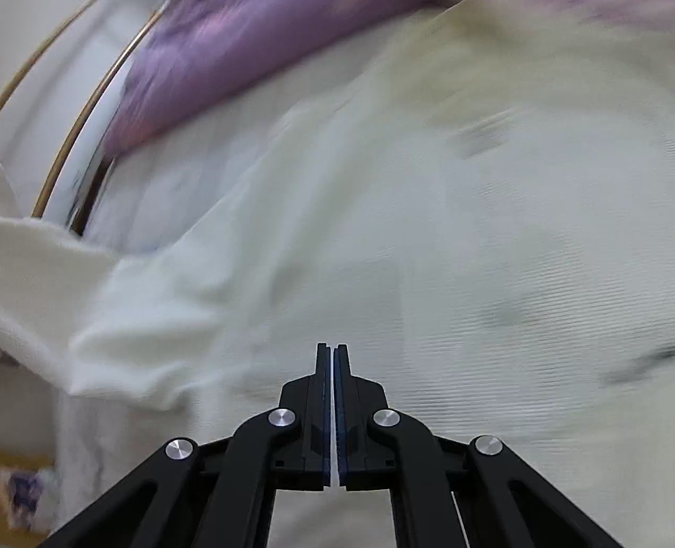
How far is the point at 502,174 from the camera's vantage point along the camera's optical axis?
0.21 m

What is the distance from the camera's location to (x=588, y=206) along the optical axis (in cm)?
17.3

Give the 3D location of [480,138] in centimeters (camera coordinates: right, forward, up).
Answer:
(11.6, 22.8, 10.8)

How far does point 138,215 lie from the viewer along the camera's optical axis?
479 mm

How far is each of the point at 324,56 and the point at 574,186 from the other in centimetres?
34.5

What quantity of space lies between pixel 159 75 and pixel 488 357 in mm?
699

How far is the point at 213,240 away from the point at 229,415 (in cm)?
18.5

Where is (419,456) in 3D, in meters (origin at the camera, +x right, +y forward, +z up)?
(0.018, 0.062, -0.040)

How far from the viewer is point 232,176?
36.7 cm

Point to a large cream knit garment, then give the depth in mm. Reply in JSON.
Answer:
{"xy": [513, 257], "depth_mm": 193}

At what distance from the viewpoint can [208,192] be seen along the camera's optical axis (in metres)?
0.38

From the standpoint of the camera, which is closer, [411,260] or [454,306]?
[454,306]

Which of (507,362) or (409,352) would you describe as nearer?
(507,362)

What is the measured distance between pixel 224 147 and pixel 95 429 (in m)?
0.49

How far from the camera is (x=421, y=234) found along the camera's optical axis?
23.1 cm

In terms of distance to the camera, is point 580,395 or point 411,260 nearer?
point 580,395

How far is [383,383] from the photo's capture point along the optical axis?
0.21 meters

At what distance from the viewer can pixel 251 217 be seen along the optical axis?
0.32 meters
